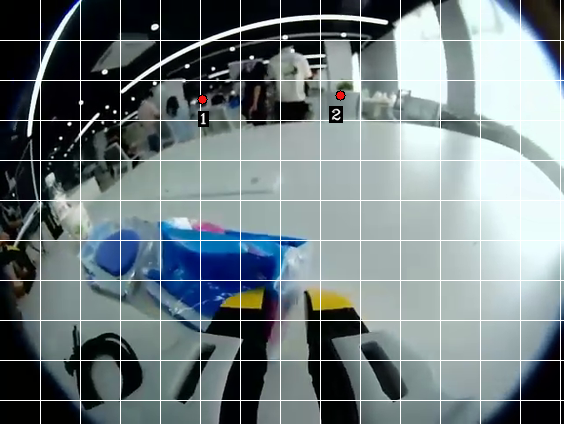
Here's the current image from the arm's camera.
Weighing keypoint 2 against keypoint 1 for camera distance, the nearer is keypoint 2.
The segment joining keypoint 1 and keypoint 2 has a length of 240.3 cm.
